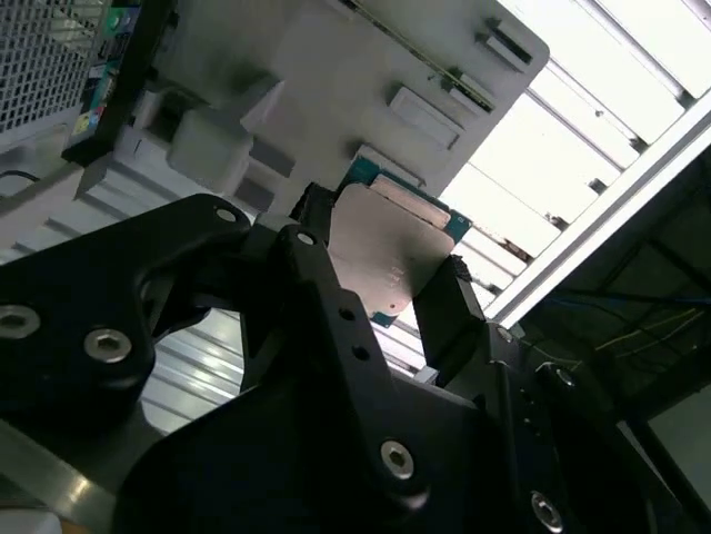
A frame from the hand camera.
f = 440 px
Query: Work out which of the point at (x=621, y=349) and the point at (x=557, y=28) is closer to the camera.
[A] the point at (x=557, y=28)
[B] the point at (x=621, y=349)
Result: A
Query: Work out which of the point at (x=348, y=157) and the point at (x=490, y=384) is closer to the camera.
[A] the point at (x=490, y=384)
[B] the point at (x=348, y=157)
Result: A
Query: Work out which of the point at (x=222, y=46) and the point at (x=692, y=270) is closer to the camera.
[A] the point at (x=222, y=46)
[B] the point at (x=692, y=270)
Result: A
Query: Report the depth value at the point at (x=22, y=67).
[A] 34.7 cm
[B] 19.2 cm
Result: B
Query: Can you measure the point at (x=348, y=157) to the point at (x=692, y=270)?
[A] 16.1 cm
[B] 65.0 cm
[C] 32.3 cm
[D] 130.7 cm
Result: D
Query: Judging from the image, how far is the point at (x=557, y=28) from the point at (x=22, y=67)?
[A] 21.0 cm
[B] 43.1 cm
[C] 30.1 cm
[D] 61.7 cm
Result: C
